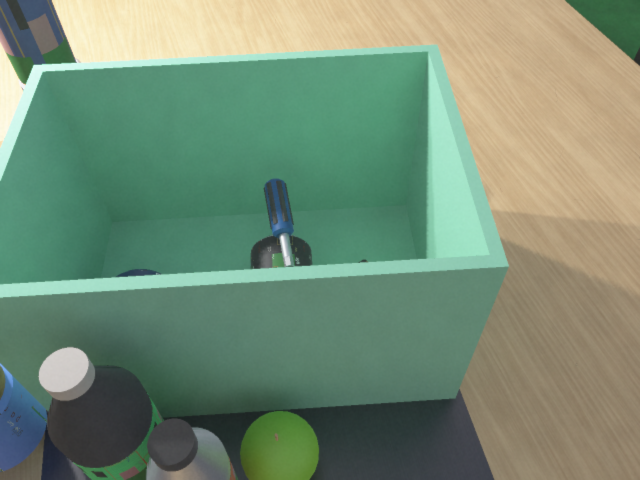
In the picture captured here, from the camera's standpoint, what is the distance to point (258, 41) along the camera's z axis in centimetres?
95.0

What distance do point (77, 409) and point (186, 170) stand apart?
0.332m

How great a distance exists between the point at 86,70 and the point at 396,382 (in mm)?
405

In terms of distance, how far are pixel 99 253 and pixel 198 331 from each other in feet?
0.913

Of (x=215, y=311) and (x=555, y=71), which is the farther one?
(x=555, y=71)

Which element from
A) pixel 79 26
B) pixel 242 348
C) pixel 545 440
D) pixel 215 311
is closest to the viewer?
pixel 215 311

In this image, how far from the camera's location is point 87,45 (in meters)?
0.951

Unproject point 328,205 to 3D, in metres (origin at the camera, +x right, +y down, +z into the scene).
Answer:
(0.010, -0.042, 0.709)

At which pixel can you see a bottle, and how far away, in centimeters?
(98, 416), 38.1 centimeters

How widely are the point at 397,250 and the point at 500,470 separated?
257 millimetres

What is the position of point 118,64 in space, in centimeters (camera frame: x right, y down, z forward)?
(-18.8, -16.4, 54.3)

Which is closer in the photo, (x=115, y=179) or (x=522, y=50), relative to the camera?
(x=115, y=179)

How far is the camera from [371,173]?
0.670 meters

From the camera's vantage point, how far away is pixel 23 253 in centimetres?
48.2

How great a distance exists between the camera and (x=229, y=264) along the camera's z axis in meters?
0.666

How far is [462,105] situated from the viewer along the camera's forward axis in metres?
0.841

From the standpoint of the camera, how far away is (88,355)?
0.454 meters

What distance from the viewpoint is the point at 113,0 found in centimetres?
103.6
